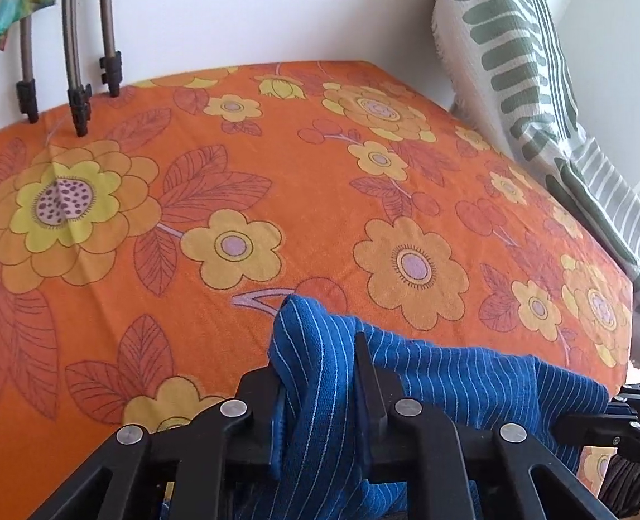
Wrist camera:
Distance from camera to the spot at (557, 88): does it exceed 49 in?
no
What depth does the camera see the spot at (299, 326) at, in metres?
0.105 m
